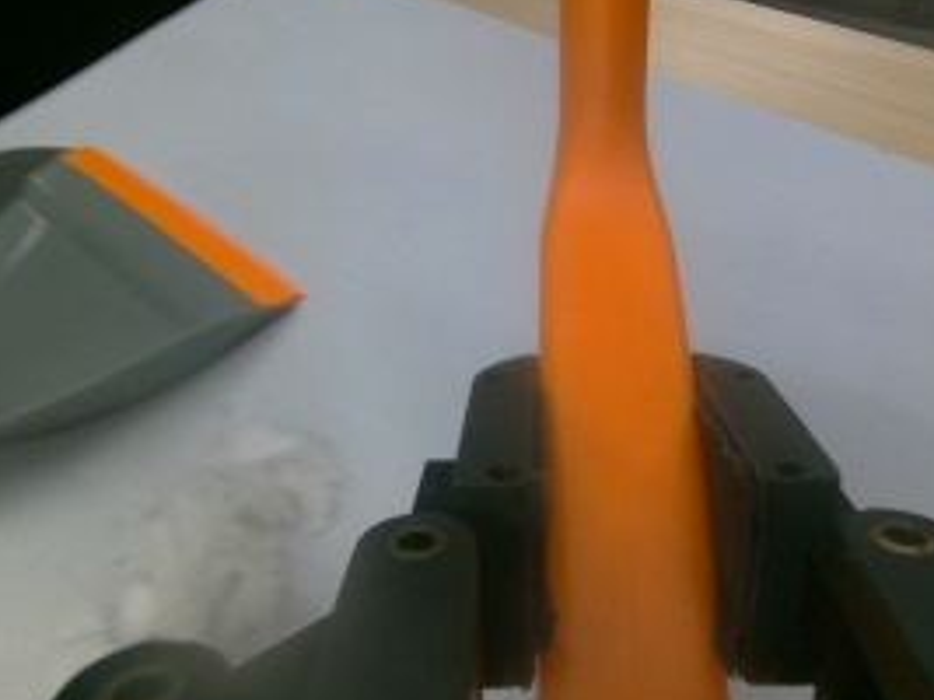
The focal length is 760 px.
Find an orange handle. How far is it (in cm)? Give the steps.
Pixel: (613, 463)
Opposite edges: (540, 374), (694, 374)
Apparent size = 694 - 540 = 154 px
True size ~ 1.9 cm
Depth = focal length * true size / apparent size = 760 * 1.9 / 154 = 9.4 cm
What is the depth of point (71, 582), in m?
0.234
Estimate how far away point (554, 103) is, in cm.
34.4
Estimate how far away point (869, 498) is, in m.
0.214
